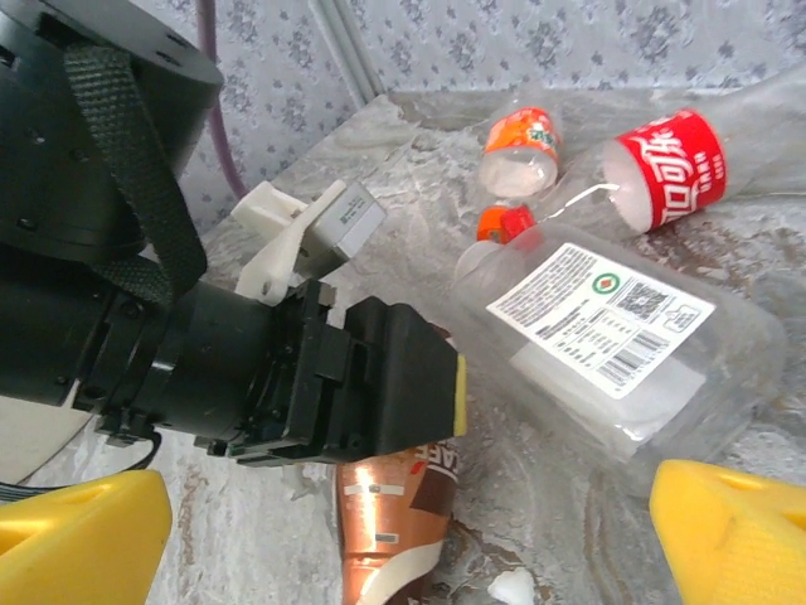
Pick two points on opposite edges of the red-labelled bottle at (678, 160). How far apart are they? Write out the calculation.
Real span ≈ 5.9 cm
Edges: (660, 118), (699, 209)
Span in the image = √((699 - 660)² + (209 - 118)²) = 99 px
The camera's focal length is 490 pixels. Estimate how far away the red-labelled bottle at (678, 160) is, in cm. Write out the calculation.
Depth = focal length · real span / span in the image = 490 · 5.9 / 99 = 29.2 cm
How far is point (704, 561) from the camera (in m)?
0.079
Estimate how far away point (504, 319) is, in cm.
24.2
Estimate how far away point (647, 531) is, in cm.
20.3
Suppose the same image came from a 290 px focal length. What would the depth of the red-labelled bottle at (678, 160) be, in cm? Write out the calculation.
Depth = focal length · real span / span in the image = 290 · 5.9 / 99 = 17.3 cm
